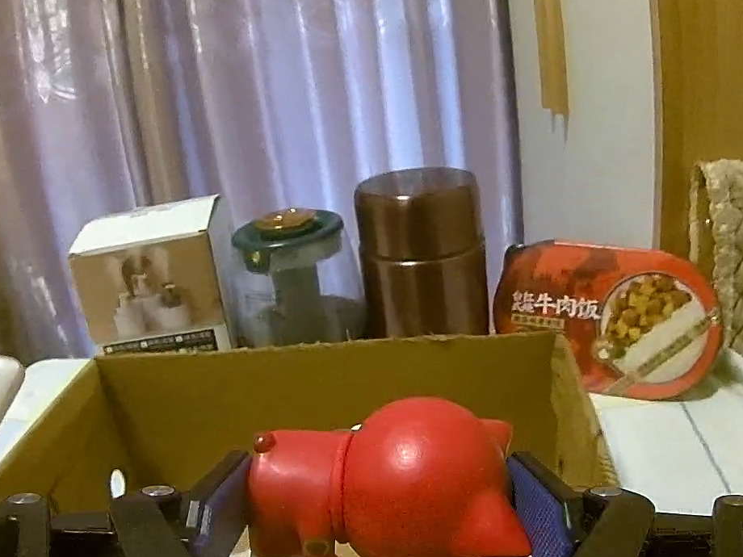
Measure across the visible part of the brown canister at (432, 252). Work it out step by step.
Real span ≈ 10.8 cm
Edges: (360, 260), (485, 247)
Span in pixels = √((485 - 360)² + (260 - 247)²) = 126 px
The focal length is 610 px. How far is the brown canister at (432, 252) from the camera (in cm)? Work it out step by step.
Distance from the camera = focal length × real span / span in pixels = 610 × 10.8 / 126 = 52.3 cm
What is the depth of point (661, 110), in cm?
52.3
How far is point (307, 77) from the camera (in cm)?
128.3
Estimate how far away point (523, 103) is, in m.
1.189
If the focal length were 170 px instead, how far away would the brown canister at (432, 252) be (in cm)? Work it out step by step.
Distance from the camera = focal length × real span / span in pixels = 170 × 10.8 / 126 = 14.6 cm
